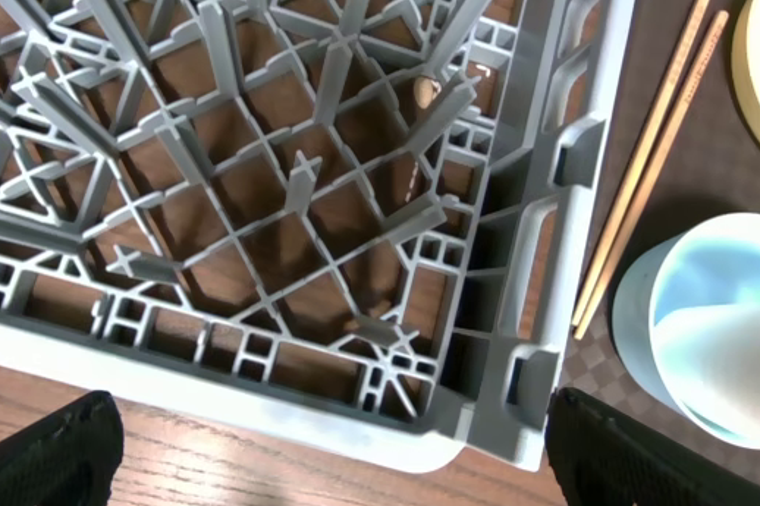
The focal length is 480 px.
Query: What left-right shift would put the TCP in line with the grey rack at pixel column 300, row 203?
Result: Left: 16 mm.
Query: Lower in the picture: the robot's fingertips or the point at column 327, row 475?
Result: The point at column 327, row 475.
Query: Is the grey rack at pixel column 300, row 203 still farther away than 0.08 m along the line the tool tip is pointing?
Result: Yes.
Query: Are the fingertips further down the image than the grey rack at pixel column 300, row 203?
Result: Yes.
